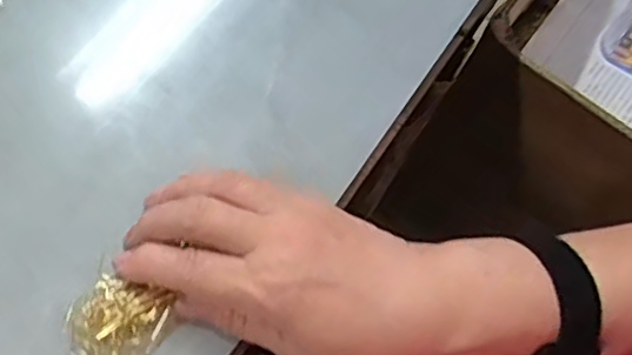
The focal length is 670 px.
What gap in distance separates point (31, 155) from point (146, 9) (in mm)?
111

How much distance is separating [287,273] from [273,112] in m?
0.118

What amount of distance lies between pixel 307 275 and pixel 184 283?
5.4 centimetres

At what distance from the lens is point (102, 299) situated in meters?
0.298

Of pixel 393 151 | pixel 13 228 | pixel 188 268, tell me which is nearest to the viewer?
pixel 188 268

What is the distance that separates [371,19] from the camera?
0.412m

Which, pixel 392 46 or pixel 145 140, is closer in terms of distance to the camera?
pixel 145 140

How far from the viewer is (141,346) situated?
0.303 metres

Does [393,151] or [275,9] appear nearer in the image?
[275,9]

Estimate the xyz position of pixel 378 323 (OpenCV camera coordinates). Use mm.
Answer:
(25, 61, 290)

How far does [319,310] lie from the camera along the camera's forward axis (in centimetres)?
28.4

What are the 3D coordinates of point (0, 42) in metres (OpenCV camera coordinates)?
(-0.178, -0.076, 0.358)

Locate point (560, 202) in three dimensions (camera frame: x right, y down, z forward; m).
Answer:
(0.210, 0.022, 0.623)

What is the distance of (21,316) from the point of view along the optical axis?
303 millimetres

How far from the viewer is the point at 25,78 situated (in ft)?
1.158

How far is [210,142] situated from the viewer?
14.16 inches

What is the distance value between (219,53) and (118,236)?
0.123m

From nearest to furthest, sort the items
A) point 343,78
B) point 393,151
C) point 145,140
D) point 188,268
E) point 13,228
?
point 188,268
point 13,228
point 145,140
point 343,78
point 393,151

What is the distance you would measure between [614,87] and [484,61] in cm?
15.9

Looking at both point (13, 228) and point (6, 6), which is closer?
point (13, 228)

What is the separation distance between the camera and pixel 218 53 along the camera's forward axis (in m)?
0.380

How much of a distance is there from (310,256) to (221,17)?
6.74 inches

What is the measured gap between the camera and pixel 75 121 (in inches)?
13.72
